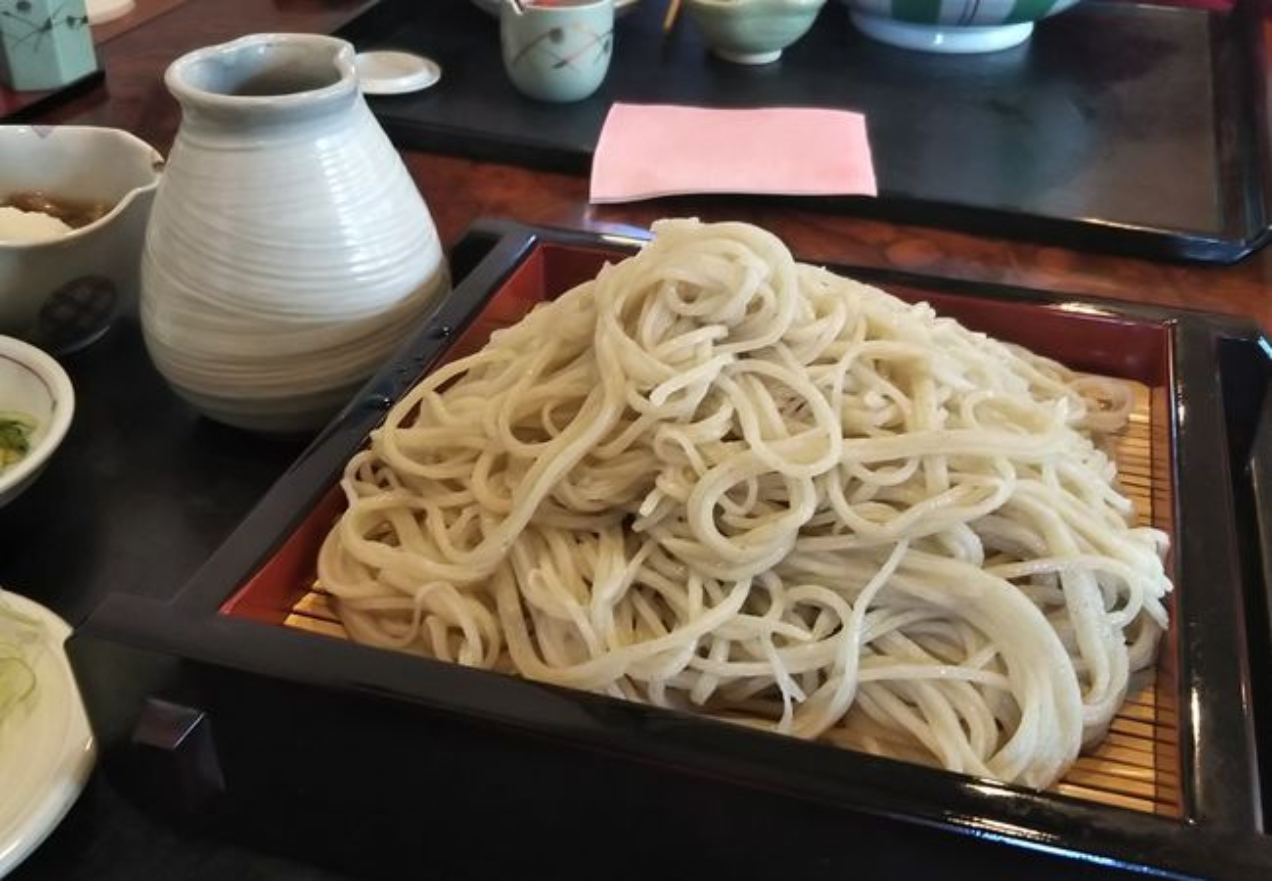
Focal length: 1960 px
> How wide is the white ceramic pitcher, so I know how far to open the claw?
The breadth of the white ceramic pitcher is about 0.072 meters.
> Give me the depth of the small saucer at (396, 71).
The small saucer at (396, 71) lies at roughly 0.759 meters from the camera.
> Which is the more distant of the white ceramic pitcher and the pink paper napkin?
Seen from the camera, of the white ceramic pitcher and the pink paper napkin the further one is the pink paper napkin.
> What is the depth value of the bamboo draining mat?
The distance from the camera to the bamboo draining mat is 0.425 meters.
